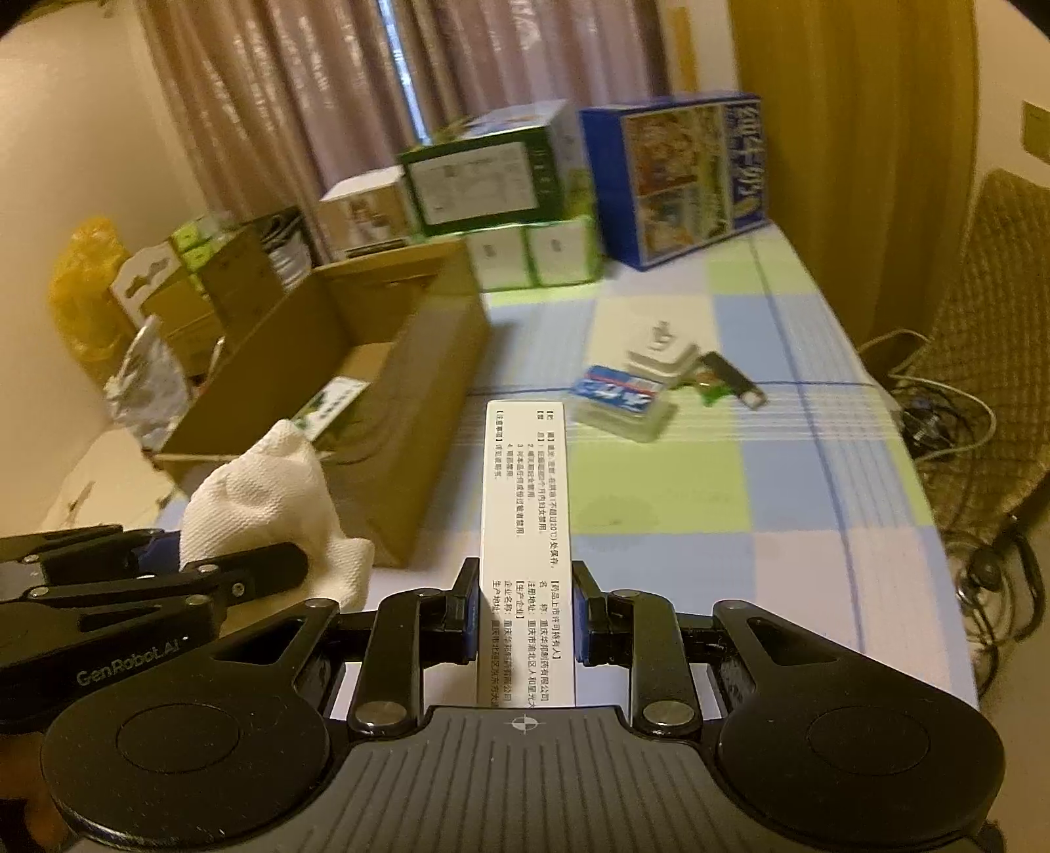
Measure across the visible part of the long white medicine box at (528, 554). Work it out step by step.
Real size ≈ 2.4 cm
Opposite edges: (480, 554), (571, 554)
Apparent size = 571 - 480 = 91 px
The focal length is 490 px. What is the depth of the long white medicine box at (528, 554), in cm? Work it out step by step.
Depth = focal length × real size / apparent size = 490 × 2.4 / 91 = 12.9 cm
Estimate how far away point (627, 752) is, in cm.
5.1
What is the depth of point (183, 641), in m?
0.104
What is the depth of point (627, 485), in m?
0.397
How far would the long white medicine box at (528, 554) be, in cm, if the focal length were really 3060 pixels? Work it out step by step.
Depth = focal length × real size / apparent size = 3060 × 2.4 / 91 = 80.7 cm
